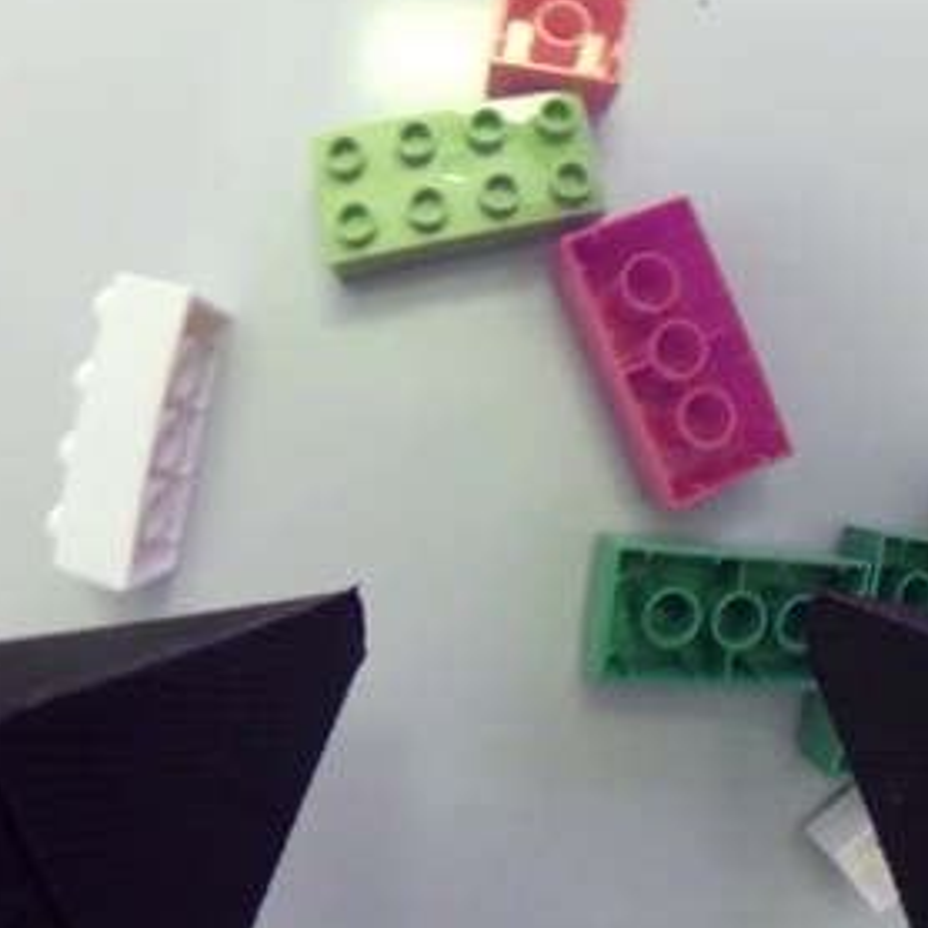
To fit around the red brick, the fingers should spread 3.5 centimeters.
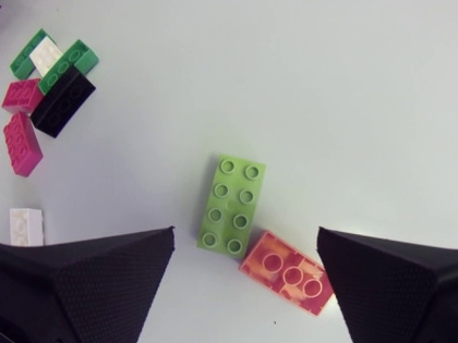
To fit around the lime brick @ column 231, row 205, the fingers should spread 3.1 centimeters.
